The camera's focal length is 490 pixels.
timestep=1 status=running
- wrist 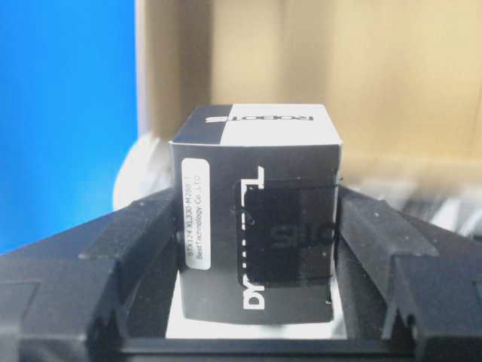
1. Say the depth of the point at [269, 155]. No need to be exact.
~13 cm
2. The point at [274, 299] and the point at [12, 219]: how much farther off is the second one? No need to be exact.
~26 cm
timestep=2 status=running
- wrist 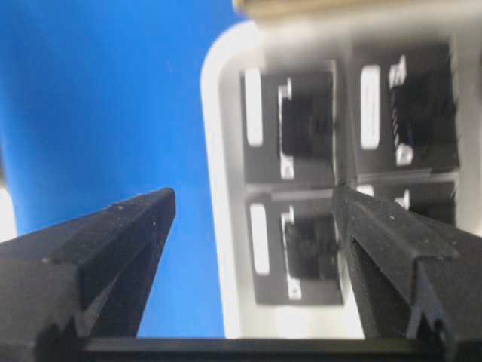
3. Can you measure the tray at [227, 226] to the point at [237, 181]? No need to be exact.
~3 cm
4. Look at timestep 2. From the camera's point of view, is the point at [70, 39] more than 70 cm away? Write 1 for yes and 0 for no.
0
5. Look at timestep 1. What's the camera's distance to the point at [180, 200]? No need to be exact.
~14 cm
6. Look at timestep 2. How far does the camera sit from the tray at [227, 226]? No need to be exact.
~29 cm
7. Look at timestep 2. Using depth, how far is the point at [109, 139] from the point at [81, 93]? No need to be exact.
~4 cm
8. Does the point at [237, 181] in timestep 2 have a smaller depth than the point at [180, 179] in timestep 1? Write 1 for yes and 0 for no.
0
